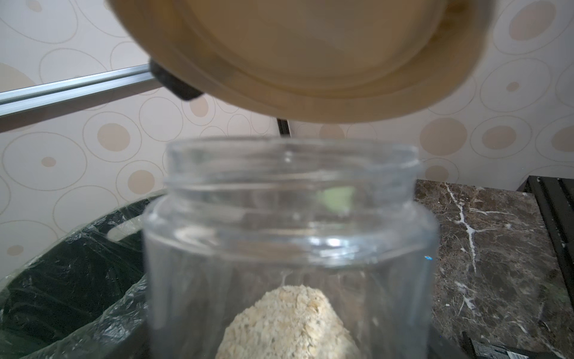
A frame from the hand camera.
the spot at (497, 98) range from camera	47.4 cm
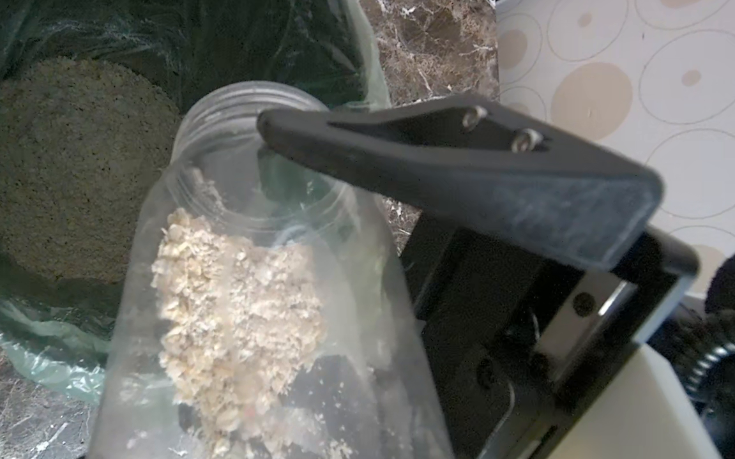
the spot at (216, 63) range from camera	27.8 cm
